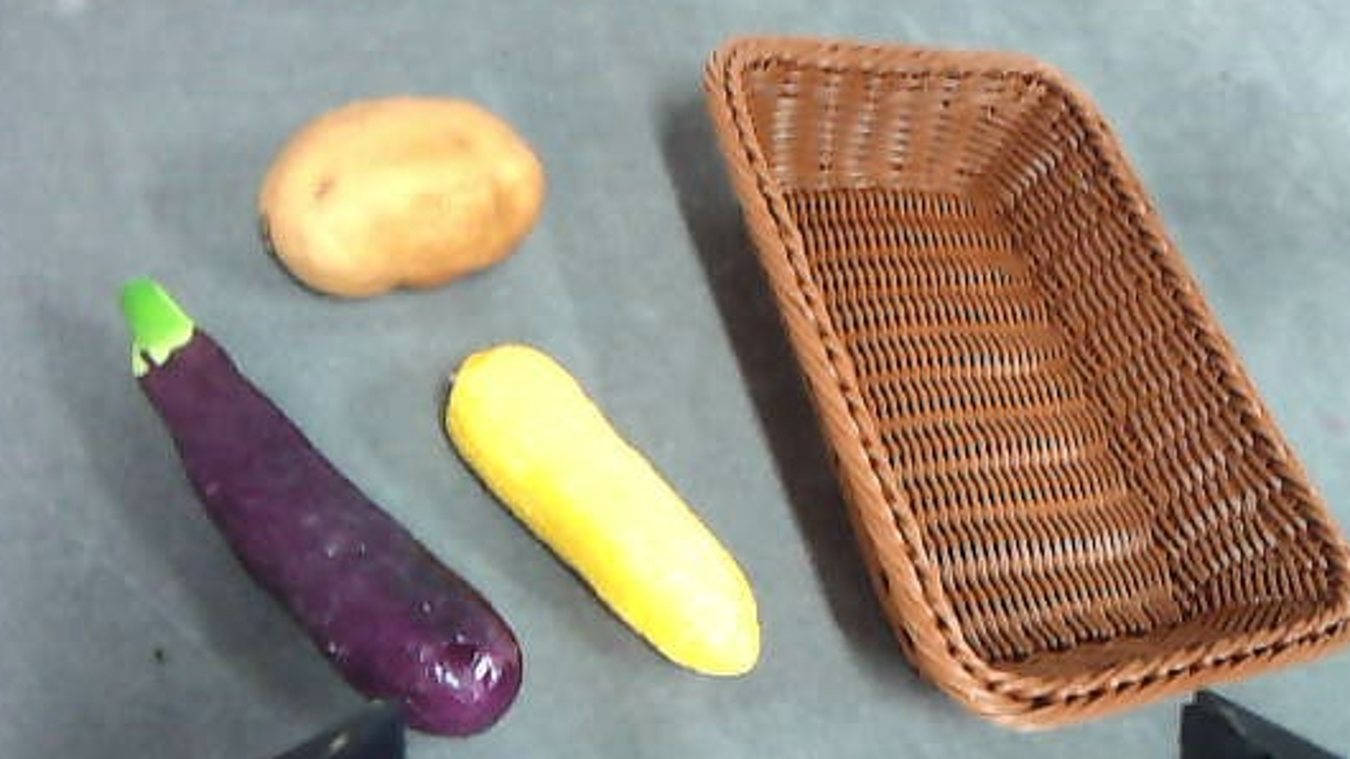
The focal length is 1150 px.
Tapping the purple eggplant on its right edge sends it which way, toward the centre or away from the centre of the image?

away from the centre

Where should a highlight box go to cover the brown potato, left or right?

left

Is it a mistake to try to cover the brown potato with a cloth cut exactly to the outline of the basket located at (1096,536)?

no

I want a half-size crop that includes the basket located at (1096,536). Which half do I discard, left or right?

left

